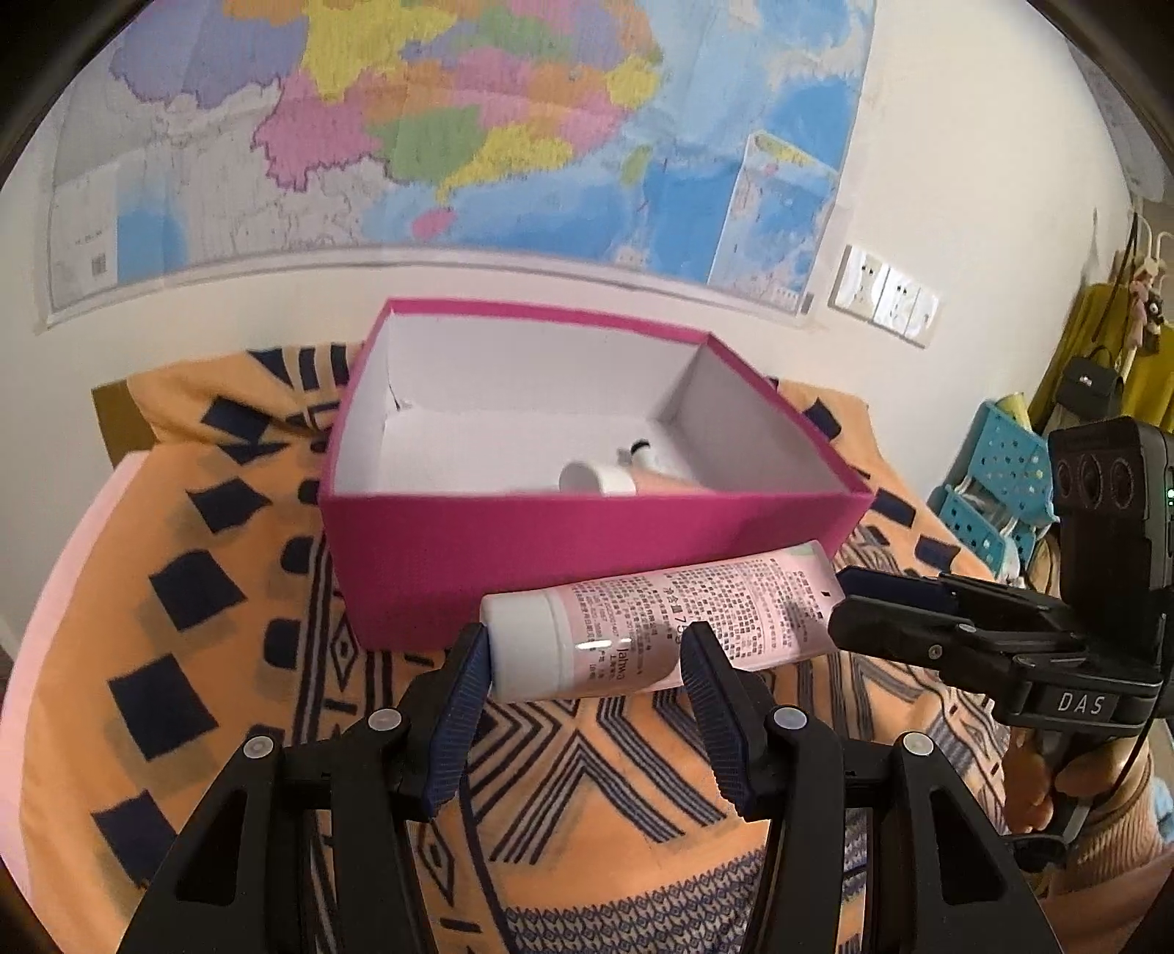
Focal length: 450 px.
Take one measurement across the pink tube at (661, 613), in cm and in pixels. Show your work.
Physical size ≈ 3.8 cm
Opposite edges: (655, 571), (674, 687)
Size in pixels = sqrt((674 - 655)^2 + (687 - 571)^2) = 118 px
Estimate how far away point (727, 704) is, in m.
0.08
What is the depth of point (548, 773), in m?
0.18
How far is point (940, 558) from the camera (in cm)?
38.7
